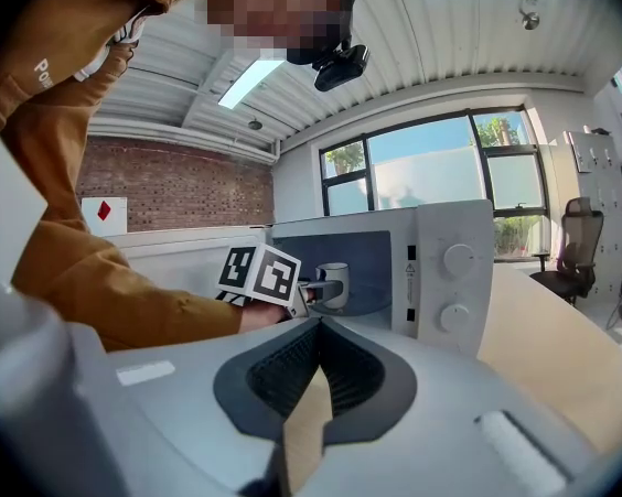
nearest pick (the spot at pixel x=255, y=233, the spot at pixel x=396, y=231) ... the spot at pixel x=396, y=231
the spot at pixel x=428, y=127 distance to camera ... 1.72m
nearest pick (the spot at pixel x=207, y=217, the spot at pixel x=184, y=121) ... the spot at pixel x=184, y=121
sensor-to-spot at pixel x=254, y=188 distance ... 3.16m
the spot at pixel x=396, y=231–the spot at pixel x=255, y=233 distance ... 0.29m
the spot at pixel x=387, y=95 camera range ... 1.63m
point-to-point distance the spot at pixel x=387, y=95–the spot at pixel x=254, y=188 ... 2.83m
